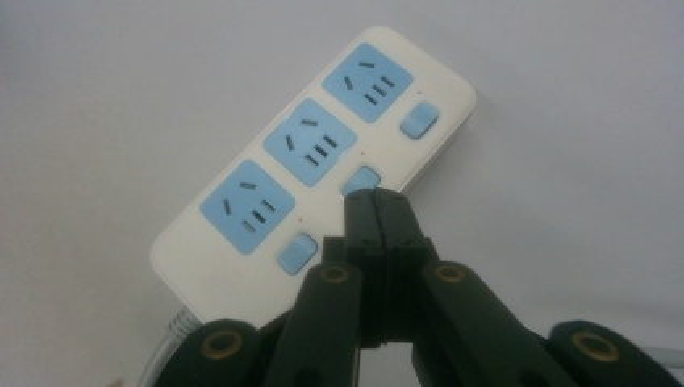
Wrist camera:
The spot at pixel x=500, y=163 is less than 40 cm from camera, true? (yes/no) Yes
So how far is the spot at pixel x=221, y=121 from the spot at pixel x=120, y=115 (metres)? 0.06 m
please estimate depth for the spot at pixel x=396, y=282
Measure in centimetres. 8 cm
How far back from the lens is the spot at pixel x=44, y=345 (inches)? 7 in
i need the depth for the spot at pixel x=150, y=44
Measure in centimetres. 22 cm
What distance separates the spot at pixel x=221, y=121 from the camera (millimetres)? 206 mm
